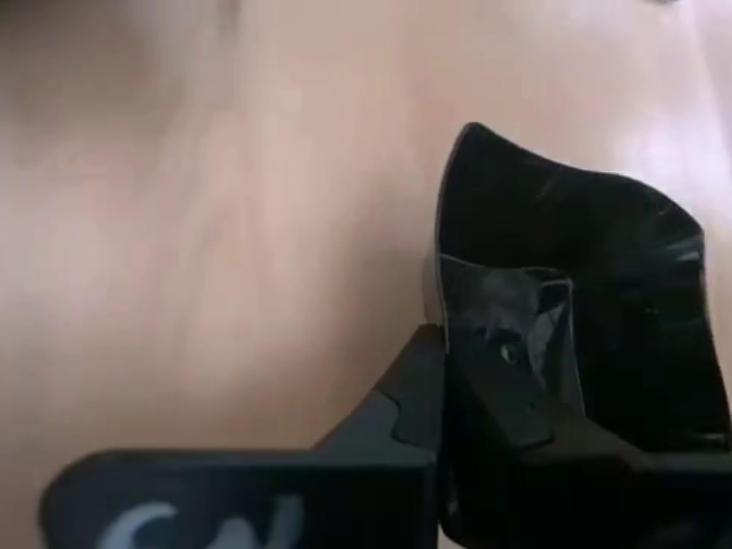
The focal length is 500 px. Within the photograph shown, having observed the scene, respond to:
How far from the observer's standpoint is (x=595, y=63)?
0.188 meters

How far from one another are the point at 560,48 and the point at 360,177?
0.107m

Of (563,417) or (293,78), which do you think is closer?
(563,417)

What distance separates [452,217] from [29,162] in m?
0.089

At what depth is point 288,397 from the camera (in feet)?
0.363

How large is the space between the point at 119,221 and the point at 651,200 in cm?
13.8

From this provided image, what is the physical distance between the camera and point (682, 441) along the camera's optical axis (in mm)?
123

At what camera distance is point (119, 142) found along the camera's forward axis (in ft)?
0.341

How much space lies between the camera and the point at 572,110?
0.176 metres

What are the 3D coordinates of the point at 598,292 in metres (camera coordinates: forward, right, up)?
(0.133, 0.064, -0.005)

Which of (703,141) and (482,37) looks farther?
(703,141)

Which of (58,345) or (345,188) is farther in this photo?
(345,188)

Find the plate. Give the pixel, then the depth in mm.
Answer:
(629, 305), 132 mm

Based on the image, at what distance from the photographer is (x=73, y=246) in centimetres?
9.7

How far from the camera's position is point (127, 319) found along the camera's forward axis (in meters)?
0.099

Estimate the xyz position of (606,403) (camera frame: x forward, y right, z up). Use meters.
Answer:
(0.126, 0.063, -0.034)

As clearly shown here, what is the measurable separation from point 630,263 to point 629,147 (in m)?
0.078

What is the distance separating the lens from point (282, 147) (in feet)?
0.396
